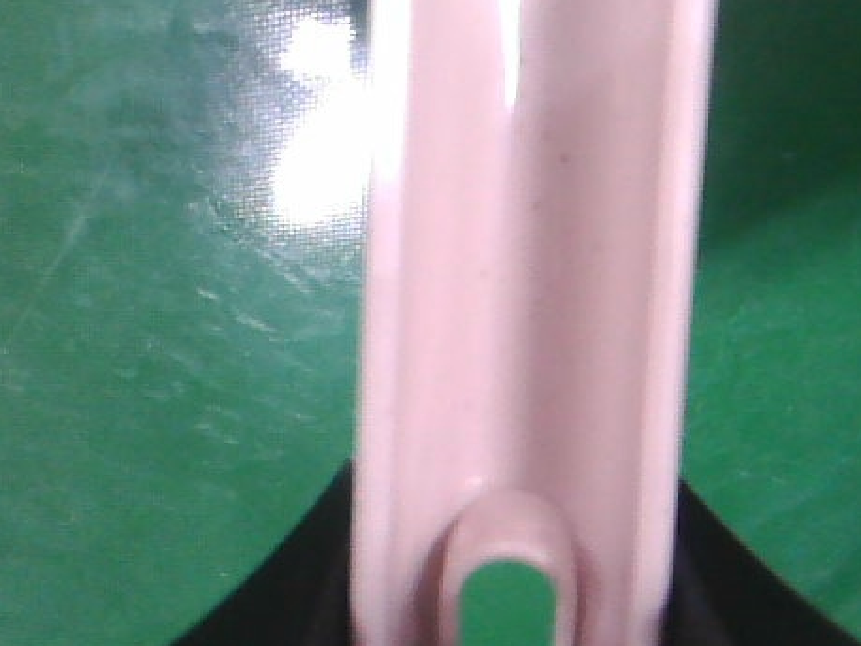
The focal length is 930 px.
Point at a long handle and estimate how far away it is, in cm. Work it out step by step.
Pixel: (545, 12)
Edge pixels: (367, 318), (687, 328)
Size in the image = sqrt((687 - 367)^2 + (328 - 318)^2) = 320 px
Physical size ≈ 3.3 cm
Depth = focal length * physical size / size in the image = 930 * 3.3 / 320 = 9.6 cm
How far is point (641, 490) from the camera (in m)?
0.093
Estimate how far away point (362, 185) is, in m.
0.182
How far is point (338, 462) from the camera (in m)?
0.213
